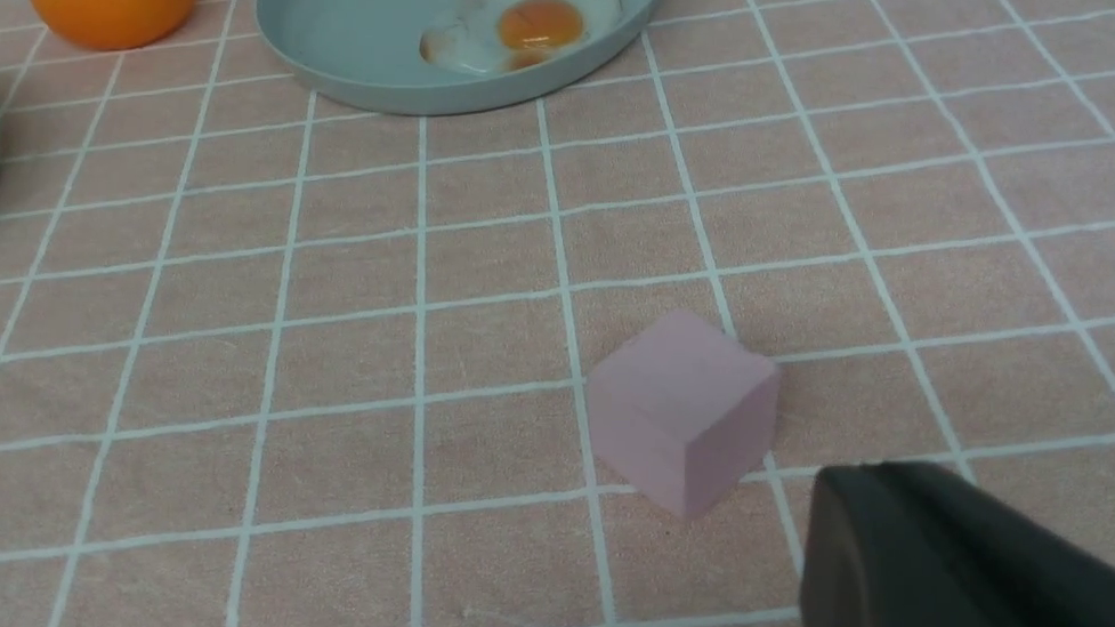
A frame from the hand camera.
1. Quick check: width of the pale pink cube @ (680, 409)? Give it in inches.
1.9in
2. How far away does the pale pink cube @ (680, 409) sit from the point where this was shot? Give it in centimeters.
25.1cm
